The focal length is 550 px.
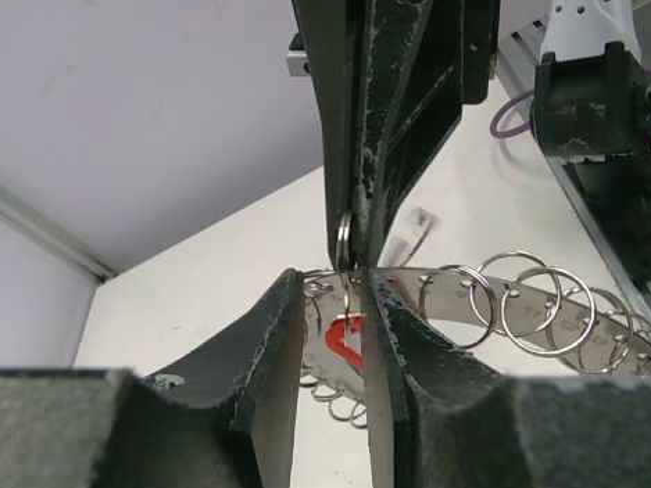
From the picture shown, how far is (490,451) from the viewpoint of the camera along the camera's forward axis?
0.137 ft

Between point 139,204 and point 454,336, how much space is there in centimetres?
56.4

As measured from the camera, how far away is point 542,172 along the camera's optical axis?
1.763 feet

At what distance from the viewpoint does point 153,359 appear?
70.7 cm

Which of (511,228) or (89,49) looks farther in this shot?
(89,49)

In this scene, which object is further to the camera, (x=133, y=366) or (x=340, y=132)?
(x=133, y=366)

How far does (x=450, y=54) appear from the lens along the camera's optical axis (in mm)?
169

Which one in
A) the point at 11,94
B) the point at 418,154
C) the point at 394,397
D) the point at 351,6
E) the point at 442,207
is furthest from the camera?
the point at 11,94

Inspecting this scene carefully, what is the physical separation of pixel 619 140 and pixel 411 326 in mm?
348

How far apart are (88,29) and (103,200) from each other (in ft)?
0.928

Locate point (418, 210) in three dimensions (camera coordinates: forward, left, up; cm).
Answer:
(59.7, -10.2, 3.8)

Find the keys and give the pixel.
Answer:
[340,336]

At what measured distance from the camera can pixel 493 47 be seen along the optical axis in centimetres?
17.8

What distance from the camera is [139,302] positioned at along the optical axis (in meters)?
0.801

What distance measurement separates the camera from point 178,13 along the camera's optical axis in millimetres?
631

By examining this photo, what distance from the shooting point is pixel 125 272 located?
0.873 meters

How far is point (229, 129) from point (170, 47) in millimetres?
138

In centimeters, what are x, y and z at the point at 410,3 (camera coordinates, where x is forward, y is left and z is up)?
(13.5, -2.2, 6.1)
